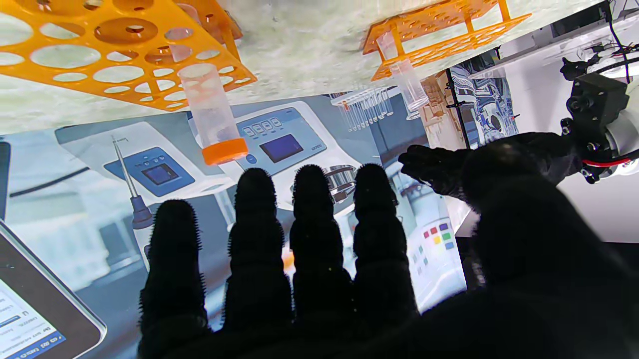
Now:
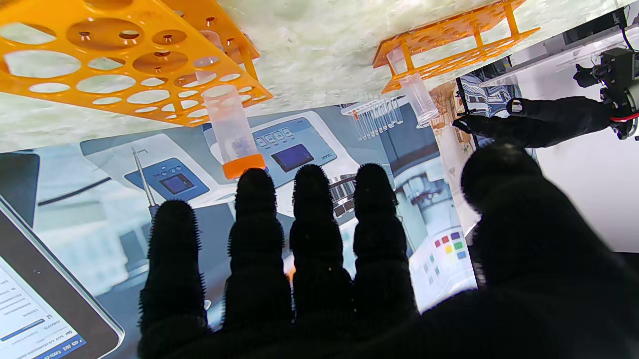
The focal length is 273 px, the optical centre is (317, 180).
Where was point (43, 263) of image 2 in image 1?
[17, 257]
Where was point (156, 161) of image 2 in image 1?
[138, 151]
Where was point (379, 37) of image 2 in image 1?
[369, 20]
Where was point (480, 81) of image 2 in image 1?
[469, 73]
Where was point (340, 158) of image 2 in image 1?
[330, 149]
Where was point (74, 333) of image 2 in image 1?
[52, 329]
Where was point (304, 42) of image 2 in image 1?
[290, 22]
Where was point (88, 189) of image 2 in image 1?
[65, 179]
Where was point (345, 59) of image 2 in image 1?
[334, 43]
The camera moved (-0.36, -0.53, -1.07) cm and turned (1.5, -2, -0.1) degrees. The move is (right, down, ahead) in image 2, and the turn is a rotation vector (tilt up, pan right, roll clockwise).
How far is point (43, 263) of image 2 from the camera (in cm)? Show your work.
Match in image 1: (17, 257)
Lens distortion: too large to triangulate
Depth by eye ≈ 42.8 cm
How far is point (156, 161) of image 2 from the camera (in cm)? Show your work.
Match in image 1: (138, 151)
Lens distortion: small
Corrected for the turn = (138, 151) rotated by (-1.5, 2, 0.1) degrees = (152, 158)
Parallax in x = 152 - 156 = -4 px, too small to triangulate
Depth by eye ≈ 57.1 cm
